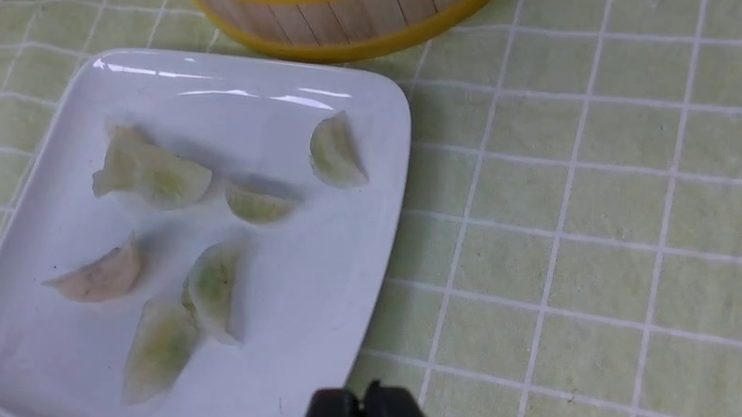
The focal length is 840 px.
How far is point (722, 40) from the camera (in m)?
0.426
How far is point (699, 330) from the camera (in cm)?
37.5
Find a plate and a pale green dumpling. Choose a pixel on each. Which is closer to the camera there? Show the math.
Plate: at (229, 110), depth: about 50.7 cm
Pale green dumpling: at (168, 332), depth: about 44.5 cm
Comparison: 44.5 < 50.7
Answer: pale green dumpling
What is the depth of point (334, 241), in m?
0.449
